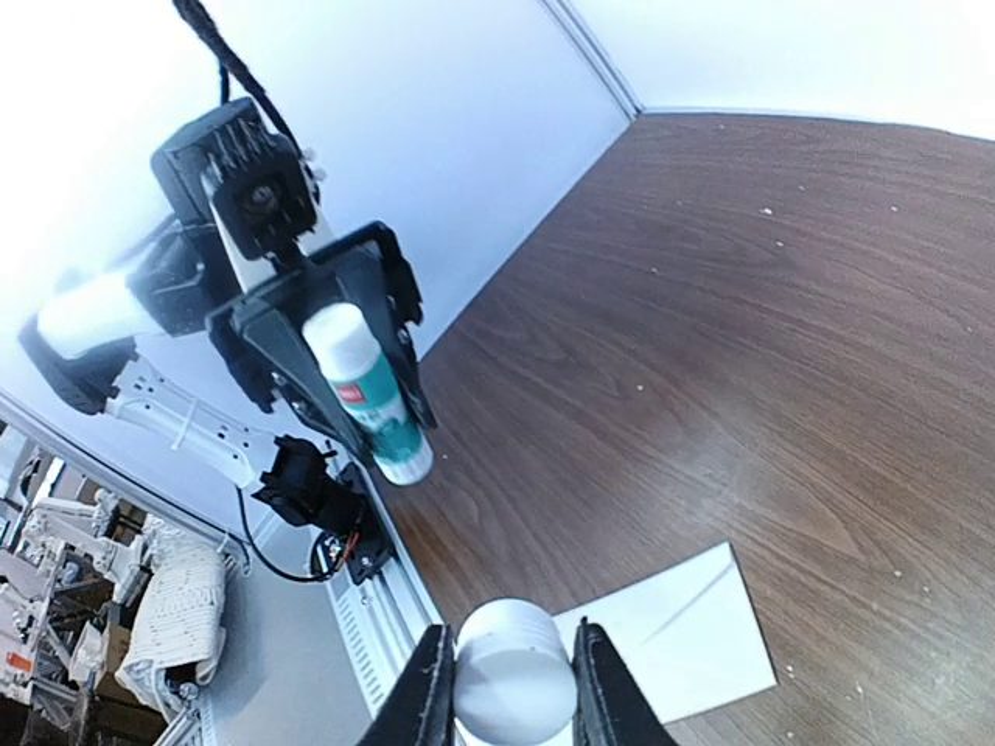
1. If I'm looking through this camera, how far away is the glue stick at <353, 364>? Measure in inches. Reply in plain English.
The estimated depth of the glue stick at <353, 364> from the camera is 6.9 in.
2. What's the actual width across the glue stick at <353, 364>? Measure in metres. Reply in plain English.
From the image, the width of the glue stick at <353, 364> is estimated at 0.022 m.
